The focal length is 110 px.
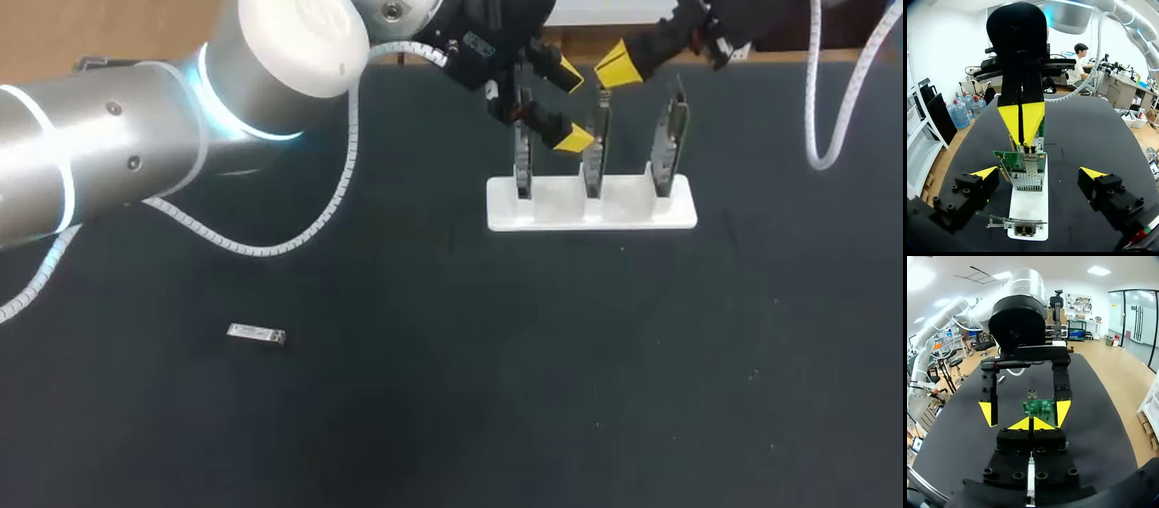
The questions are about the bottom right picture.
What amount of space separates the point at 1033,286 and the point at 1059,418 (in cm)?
24.0

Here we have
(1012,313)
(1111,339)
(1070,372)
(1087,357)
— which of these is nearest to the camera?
(1012,313)

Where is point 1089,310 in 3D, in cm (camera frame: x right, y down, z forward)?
(211.0, -270.2, 310.9)

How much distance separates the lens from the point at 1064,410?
13.4 centimetres

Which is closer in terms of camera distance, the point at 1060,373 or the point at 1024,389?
the point at 1060,373

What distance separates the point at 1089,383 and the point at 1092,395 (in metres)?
0.075

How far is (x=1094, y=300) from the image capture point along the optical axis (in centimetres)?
285.1

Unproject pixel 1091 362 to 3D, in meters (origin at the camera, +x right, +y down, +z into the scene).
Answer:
(1.242, -0.416, 2.123)

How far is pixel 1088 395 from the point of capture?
1.208 ft

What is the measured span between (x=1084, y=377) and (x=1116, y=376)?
1.747 meters

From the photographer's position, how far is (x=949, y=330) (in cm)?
265.8

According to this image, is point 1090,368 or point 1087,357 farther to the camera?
point 1087,357

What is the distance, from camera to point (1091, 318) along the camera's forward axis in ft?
10.864

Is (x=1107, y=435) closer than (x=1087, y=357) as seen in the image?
Yes

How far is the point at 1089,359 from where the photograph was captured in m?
2.227

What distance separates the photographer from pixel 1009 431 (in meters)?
0.082

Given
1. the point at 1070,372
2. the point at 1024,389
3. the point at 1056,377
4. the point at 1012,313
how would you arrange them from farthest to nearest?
the point at 1070,372
the point at 1024,389
the point at 1056,377
the point at 1012,313

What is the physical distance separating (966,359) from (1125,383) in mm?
4177

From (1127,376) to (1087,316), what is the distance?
9.654ft

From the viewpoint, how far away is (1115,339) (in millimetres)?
2860

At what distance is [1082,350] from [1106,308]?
8.537 ft

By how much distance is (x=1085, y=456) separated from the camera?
198 mm

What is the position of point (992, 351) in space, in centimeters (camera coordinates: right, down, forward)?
(-119.5, -87.6, 301.2)
